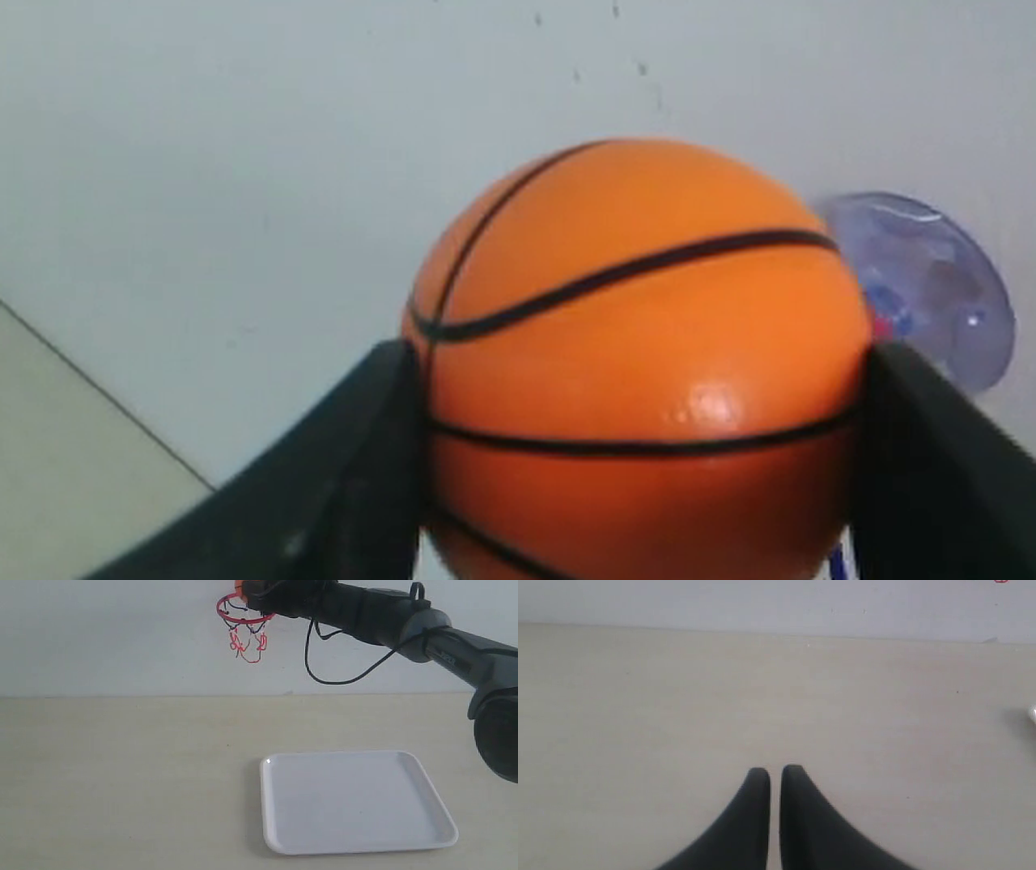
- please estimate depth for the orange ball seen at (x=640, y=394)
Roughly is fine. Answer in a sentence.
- From the lens, the orange ball seen at (x=640, y=394) is about 4 inches away.
